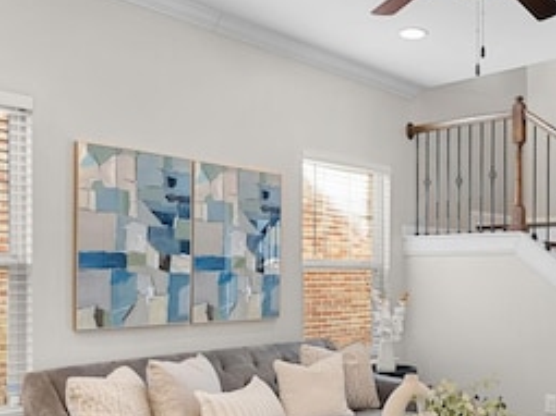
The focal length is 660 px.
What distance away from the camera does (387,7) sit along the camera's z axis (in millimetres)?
3073

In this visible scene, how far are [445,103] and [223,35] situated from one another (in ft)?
9.18

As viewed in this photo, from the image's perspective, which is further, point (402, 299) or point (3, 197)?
point (402, 299)

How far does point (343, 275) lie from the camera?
516 cm

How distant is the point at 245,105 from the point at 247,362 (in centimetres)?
167

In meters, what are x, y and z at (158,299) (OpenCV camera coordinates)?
(-0.65, 0.53, 3.98)

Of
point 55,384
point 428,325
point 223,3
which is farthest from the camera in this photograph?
point 428,325

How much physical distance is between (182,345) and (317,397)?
87 centimetres

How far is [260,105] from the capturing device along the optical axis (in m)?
4.64

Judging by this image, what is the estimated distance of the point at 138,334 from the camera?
393 centimetres

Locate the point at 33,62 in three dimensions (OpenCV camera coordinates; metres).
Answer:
(-1.16, -0.71, 3.69)

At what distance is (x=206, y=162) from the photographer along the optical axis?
427 cm

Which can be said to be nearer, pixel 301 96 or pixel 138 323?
pixel 138 323

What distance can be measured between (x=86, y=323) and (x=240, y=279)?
1018mm

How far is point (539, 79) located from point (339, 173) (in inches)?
113

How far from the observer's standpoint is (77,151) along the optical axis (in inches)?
148

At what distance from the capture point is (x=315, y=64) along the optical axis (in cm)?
497

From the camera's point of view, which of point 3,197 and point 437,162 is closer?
point 3,197

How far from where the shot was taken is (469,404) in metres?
2.84

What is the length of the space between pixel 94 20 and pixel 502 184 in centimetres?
451

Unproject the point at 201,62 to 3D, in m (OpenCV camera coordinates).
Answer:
(-0.43, -0.89, 4.35)

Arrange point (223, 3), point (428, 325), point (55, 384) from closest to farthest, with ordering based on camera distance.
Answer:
point (55, 384), point (223, 3), point (428, 325)

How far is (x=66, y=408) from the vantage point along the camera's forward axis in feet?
10.7
